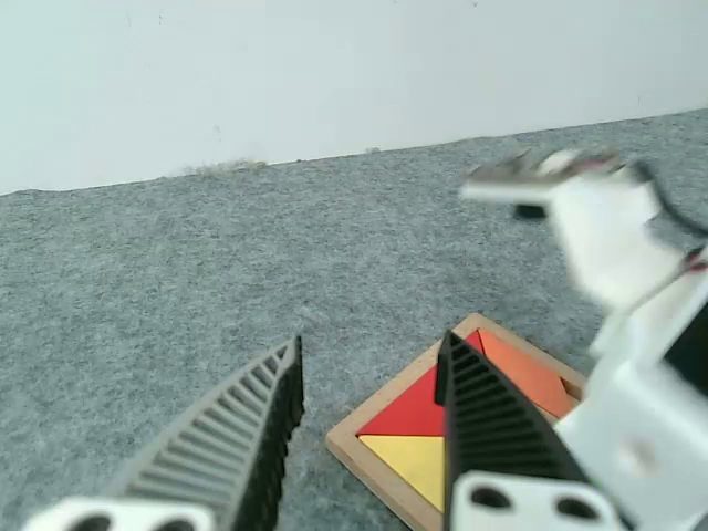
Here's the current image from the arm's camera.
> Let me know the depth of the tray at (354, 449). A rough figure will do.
The camera is 218 mm from the tray at (354, 449).
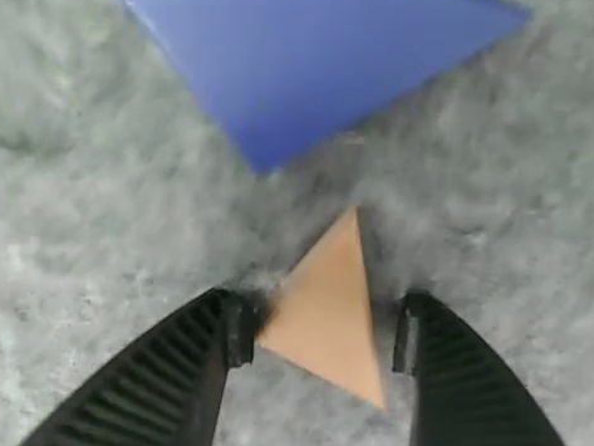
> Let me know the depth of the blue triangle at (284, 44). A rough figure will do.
The camera is 87 mm from the blue triangle at (284, 44).
